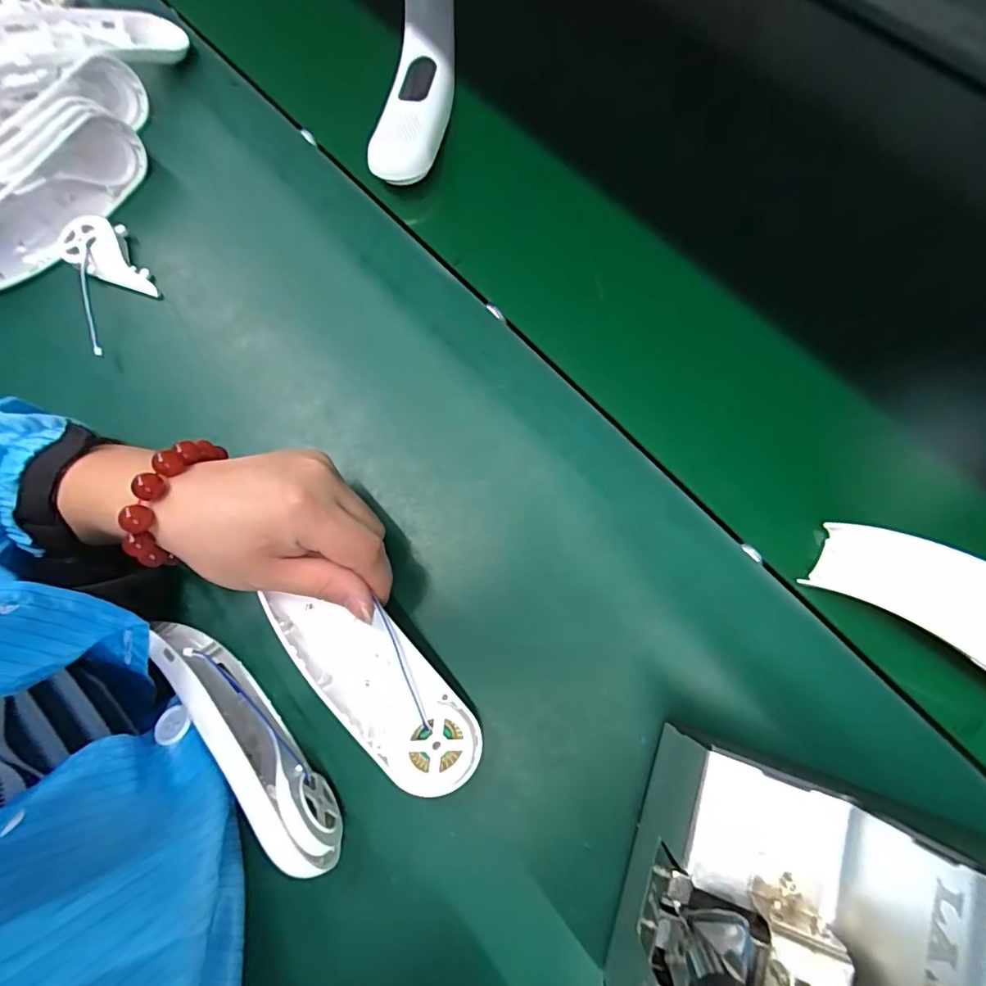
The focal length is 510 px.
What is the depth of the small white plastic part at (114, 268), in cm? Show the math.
Endpoints: (62, 231), (103, 355)
True span ≈ 9.9 cm
Span in pixels = sqrt((103 - 62)^2 + (355 - 231)^2) = 131 px
Depth = focal length * true span / span in pixels = 510 * 9.9 / 131 = 38.5 cm
